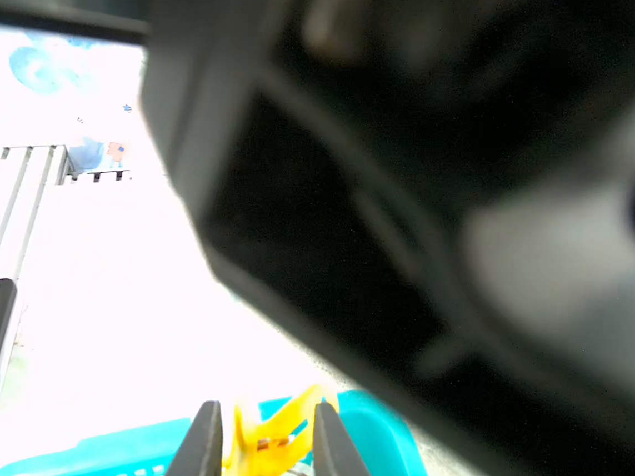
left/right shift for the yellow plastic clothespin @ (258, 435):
left 5 millimetres
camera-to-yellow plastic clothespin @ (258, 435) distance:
85 millimetres
